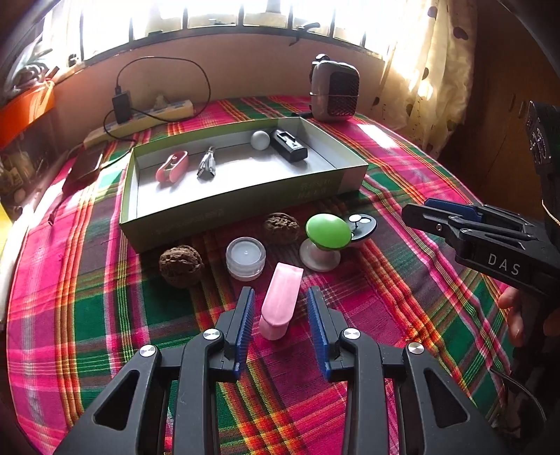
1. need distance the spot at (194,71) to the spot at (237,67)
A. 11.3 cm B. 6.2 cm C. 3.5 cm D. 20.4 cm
A. 11.3 cm
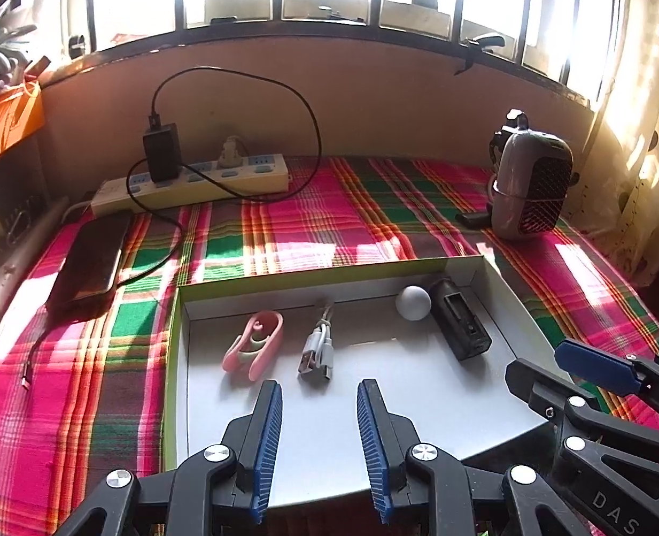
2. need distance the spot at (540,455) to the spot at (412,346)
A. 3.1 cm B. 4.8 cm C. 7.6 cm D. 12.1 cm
D. 12.1 cm
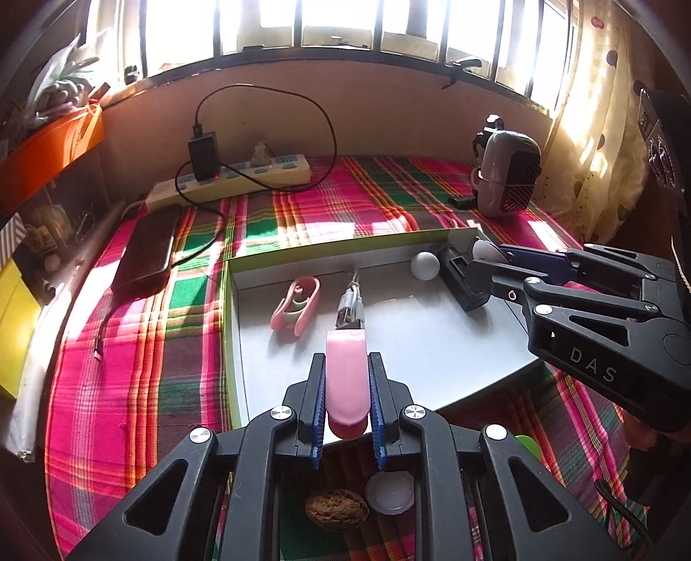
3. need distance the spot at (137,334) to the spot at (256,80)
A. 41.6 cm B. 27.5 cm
A. 41.6 cm
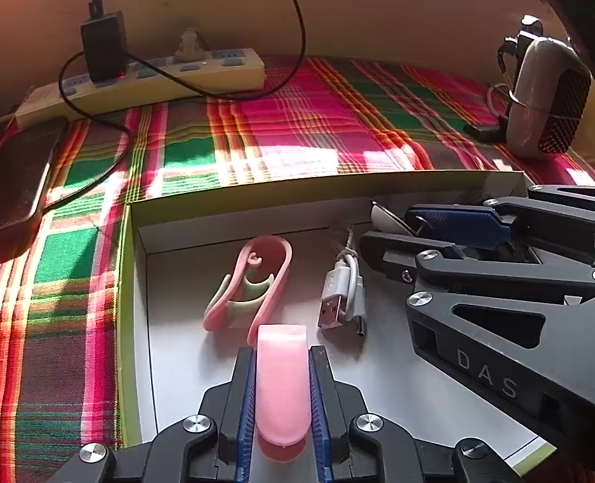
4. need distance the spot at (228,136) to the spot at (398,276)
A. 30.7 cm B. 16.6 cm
B. 16.6 cm
